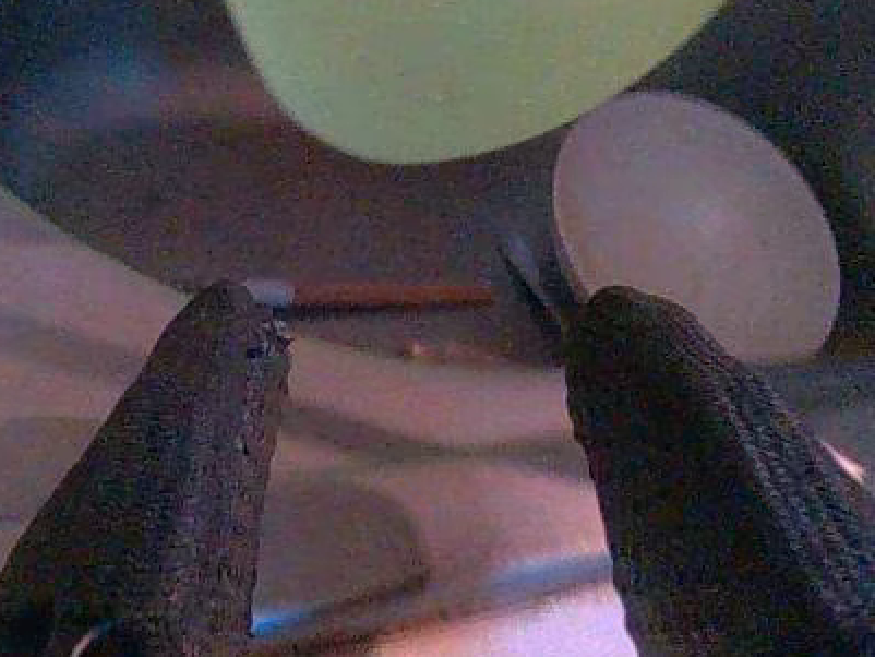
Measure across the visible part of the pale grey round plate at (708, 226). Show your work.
Physical span: about 16.3 cm
Edges: (553, 186), (836, 259)
Span in pixels = sqrt((836 - 553)^2 + (259 - 186)^2) = 292 px
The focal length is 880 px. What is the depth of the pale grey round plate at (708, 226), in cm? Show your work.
Distance = focal length * physical span / span in pixels = 880 * 16.3 / 292 = 49.1 cm
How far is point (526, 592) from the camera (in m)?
0.122
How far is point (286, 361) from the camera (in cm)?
10.2
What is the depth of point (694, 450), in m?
0.074
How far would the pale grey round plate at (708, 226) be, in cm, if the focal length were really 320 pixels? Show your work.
Distance = focal length * physical span / span in pixels = 320 * 16.3 / 292 = 17.9 cm
